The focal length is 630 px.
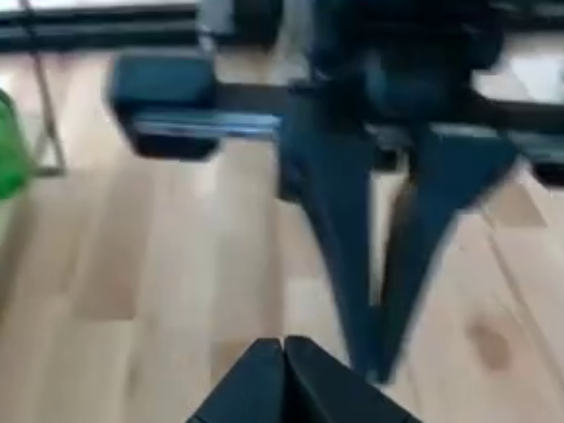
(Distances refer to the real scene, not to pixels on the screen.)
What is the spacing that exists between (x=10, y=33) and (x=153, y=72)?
0.532 m

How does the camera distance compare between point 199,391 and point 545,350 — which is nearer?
point 199,391

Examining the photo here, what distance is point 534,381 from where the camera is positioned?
1.074ft

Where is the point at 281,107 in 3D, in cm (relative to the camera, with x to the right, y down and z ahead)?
(-0.1, -3.4, 21.2)

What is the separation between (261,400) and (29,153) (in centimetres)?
36.2

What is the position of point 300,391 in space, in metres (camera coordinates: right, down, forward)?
(0.002, 0.024, 0.084)

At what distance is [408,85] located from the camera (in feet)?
0.650

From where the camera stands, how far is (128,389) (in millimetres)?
317

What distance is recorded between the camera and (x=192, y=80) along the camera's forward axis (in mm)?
197

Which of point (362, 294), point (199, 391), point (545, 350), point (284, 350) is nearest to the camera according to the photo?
point (284, 350)

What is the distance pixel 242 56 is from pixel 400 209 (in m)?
0.468

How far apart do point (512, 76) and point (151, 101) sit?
48.7 centimetres

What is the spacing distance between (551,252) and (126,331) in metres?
0.270

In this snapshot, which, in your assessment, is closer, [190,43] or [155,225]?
[155,225]

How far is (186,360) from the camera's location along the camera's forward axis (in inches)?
13.12

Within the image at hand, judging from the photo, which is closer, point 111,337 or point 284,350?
point 284,350

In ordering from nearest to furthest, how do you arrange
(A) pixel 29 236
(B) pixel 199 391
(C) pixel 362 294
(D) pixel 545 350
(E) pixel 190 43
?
(C) pixel 362 294
(B) pixel 199 391
(D) pixel 545 350
(A) pixel 29 236
(E) pixel 190 43

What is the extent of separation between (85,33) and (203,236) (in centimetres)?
34.9

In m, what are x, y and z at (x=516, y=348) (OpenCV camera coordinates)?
(0.126, 0.075, 0.344)

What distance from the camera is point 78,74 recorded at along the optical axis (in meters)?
0.611

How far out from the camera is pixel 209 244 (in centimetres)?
41.1

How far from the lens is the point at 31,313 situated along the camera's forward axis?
35.7cm

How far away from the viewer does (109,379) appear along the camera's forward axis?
1.053 ft
